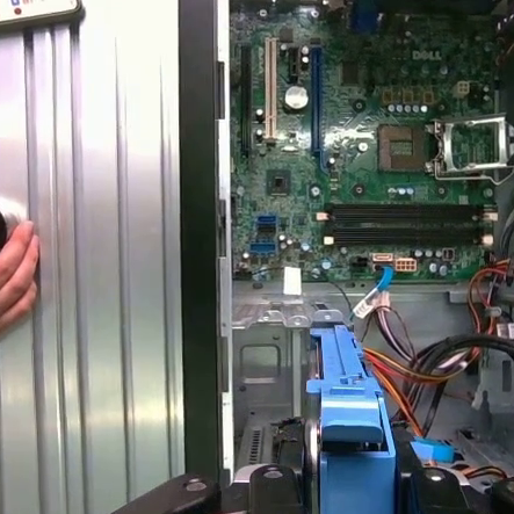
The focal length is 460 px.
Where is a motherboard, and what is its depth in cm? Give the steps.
Pixel: (339, 198)
Opposite edges: (364, 31), (364, 279)
Apparent size = 279 - 31 = 248 px
Physical size: about 22.3 cm
Distance from the camera = focal length * physical size / apparent size = 460 * 22.3 / 248 = 41.4 cm
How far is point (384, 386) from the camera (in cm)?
36.4
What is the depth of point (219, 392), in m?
0.257
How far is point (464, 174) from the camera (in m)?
0.420
